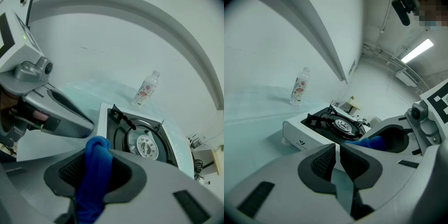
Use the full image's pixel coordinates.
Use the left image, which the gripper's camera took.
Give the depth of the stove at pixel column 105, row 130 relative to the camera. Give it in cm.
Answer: Approximately 15.5 centimetres.
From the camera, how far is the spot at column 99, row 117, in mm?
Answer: Approximately 175 millimetres.
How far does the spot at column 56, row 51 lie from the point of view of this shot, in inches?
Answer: Approximately 19.2 inches.
